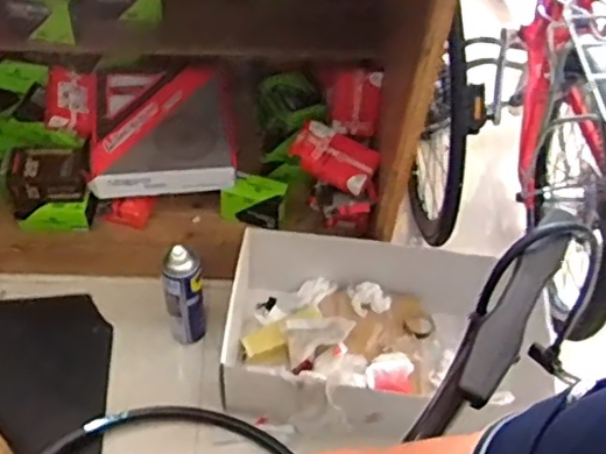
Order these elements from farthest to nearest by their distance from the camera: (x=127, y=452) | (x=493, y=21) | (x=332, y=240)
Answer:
(x=493, y=21)
(x=332, y=240)
(x=127, y=452)

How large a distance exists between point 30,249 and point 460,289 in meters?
0.803

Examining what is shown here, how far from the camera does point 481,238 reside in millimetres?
1645

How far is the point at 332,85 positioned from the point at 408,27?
214 millimetres

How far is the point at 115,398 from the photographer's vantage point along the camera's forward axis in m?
1.173

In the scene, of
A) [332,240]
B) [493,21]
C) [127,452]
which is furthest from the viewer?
[493,21]

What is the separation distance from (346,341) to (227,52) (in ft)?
1.891

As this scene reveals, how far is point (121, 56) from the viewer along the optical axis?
125.0 cm

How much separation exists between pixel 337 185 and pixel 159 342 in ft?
1.412

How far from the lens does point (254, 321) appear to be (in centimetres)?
133.9

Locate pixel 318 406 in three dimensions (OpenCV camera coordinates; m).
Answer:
(0.024, 0.273, 1.054)

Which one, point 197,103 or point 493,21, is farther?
point 493,21

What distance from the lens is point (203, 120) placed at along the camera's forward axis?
1297 mm

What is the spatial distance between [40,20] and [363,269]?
71.0 centimetres

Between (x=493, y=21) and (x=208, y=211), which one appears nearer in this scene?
(x=208, y=211)

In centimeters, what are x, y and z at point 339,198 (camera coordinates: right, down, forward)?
(6.3, -4.9, 119.9)

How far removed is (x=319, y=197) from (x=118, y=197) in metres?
0.357

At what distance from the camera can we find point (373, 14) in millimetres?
1098

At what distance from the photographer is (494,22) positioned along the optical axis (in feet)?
7.056

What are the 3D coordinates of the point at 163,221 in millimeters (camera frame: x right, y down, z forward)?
(-258, -10, 1274)

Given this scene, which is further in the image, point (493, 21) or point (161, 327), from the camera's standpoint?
point (493, 21)

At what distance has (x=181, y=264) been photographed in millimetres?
1089

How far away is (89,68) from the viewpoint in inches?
50.61
